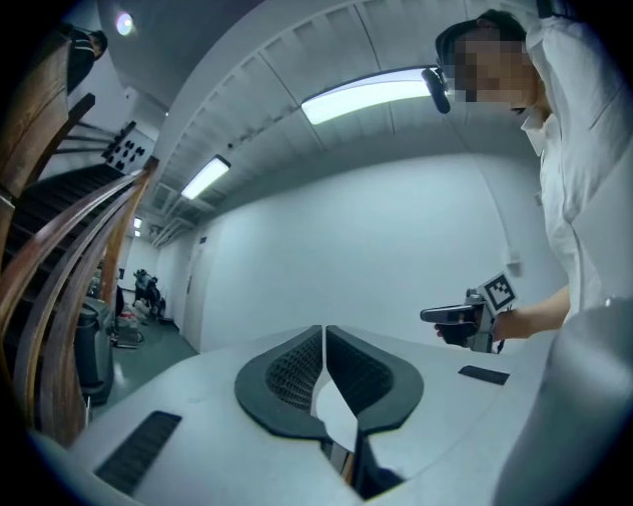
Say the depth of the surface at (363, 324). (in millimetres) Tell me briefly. The z-distance from the camera to the surface at (363, 324) is 834 millimetres.
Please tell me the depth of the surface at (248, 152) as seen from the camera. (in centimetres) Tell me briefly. Measured from the camera, the surface at (248, 152) is 150.6 centimetres away.
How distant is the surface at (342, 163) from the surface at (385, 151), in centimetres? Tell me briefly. A string stretched from the surface at (385, 151) to the surface at (342, 163) would measure 40.6 centimetres.
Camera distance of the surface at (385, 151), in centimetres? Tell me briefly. Measured from the camera, the surface at (385, 151) is 110.5 centimetres away.
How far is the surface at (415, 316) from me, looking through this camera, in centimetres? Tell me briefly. Relative to the camera, the surface at (415, 316) sits at a depth of 71.0 centimetres.
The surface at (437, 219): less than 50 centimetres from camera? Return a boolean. False
